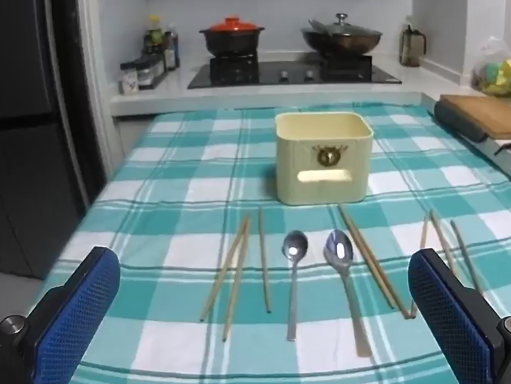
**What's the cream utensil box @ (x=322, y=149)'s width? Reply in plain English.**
I'd say 156 millimetres.

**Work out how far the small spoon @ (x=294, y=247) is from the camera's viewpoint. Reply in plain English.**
Close to 471 millimetres.

